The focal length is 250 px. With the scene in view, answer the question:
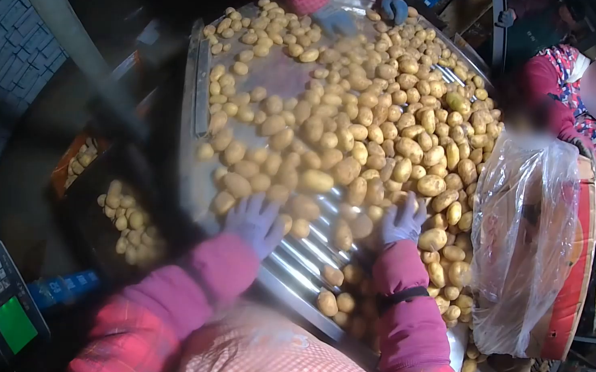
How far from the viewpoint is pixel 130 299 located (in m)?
0.23

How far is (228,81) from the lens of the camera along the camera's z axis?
51.8cm

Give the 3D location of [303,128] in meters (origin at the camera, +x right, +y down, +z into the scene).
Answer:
(0.012, -0.125, 0.525)

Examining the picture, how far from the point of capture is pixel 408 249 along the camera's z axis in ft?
1.28

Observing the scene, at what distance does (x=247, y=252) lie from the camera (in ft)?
1.27

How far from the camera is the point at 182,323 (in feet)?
0.90

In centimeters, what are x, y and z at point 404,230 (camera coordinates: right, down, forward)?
(20.0, 8.1, 42.8)

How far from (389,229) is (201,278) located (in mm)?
335

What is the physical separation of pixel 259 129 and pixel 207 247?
280 mm

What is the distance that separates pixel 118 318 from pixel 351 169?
47.0cm

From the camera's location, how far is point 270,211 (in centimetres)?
43.4

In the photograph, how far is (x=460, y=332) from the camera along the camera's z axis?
17.58 inches

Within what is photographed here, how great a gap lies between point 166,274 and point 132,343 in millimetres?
145

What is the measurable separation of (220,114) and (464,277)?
0.61 meters

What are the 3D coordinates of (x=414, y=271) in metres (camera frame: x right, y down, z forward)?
(0.195, 0.138, 0.360)

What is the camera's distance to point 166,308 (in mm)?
263

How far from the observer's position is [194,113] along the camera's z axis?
477 millimetres
